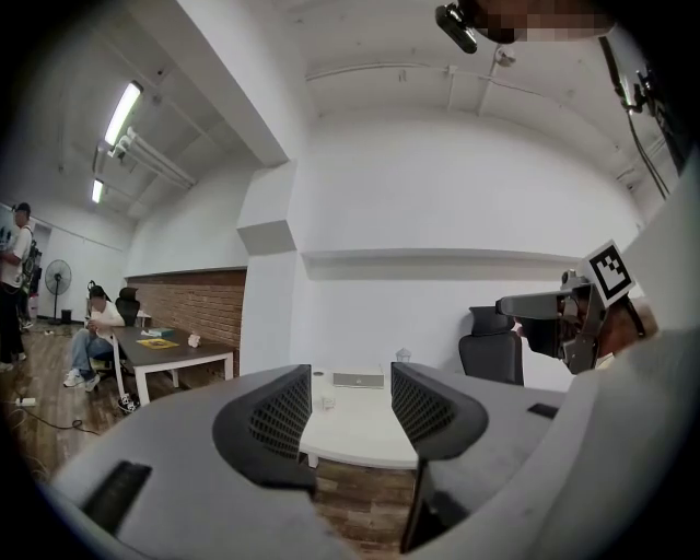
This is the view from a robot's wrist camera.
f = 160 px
Operator: How far does the point at x=376, y=350 lie from the point of view of this shot in cm?
Robot: 96.5
Operator: What distance separates the point at x=229, y=287 from the pale container at x=327, y=401 in cm?
Robot: 140.5
Operator: Estimate, in the real 3D scene, the distance from the point at x=424, y=263 to the point at x=265, y=260. Answer in cm.
Robot: 106.7
Operator: What's the depth to the pale container at x=327, y=401 in cm?
Robot: 48.5
Operator: Which object has the greater depth, the point at x=265, y=260 or the point at x=335, y=126?
Robot: point at x=335, y=126
